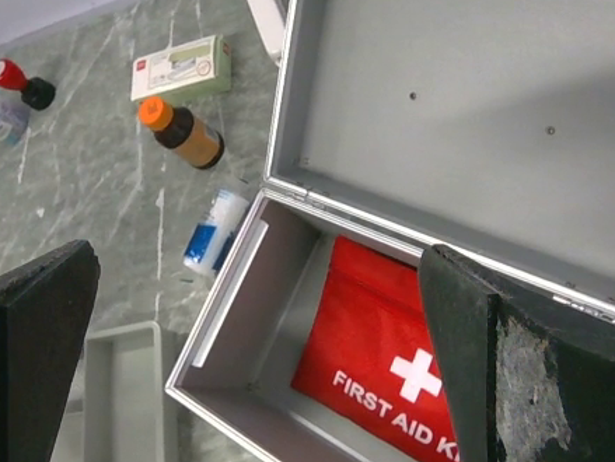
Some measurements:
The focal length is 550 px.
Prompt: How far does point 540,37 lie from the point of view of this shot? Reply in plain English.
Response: About 30.7 cm.

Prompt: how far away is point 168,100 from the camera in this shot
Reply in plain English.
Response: Its depth is about 59.4 cm.

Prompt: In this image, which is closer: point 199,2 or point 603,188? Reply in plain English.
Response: Point 603,188 is closer.

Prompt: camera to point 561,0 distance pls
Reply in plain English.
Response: 29.5 cm from the camera.

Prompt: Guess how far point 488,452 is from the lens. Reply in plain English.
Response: Depth: 11.1 cm.

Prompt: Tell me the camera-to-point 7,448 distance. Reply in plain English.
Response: Looks like 9.8 cm.

